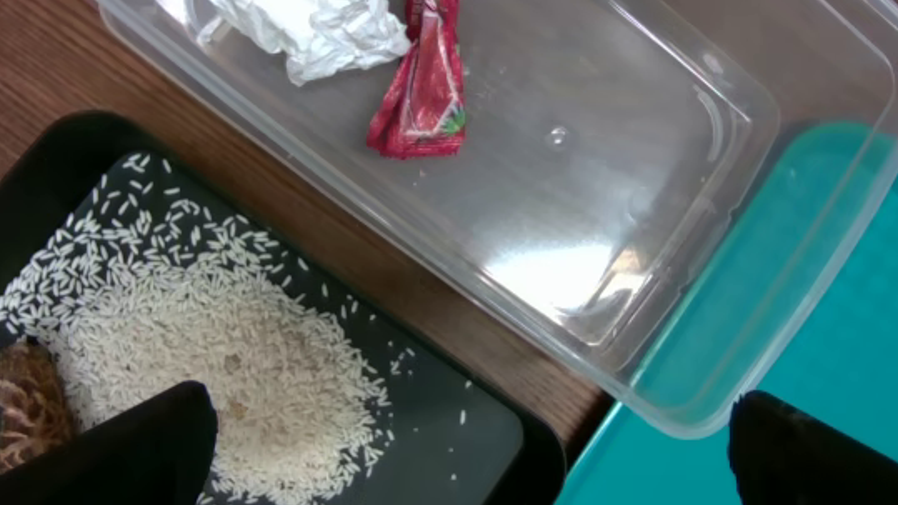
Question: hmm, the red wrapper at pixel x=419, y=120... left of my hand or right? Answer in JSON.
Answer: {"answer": "left"}

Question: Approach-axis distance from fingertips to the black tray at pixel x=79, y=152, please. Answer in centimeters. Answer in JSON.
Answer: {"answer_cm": 15.9}

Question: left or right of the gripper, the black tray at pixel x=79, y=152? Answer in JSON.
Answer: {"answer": "left"}

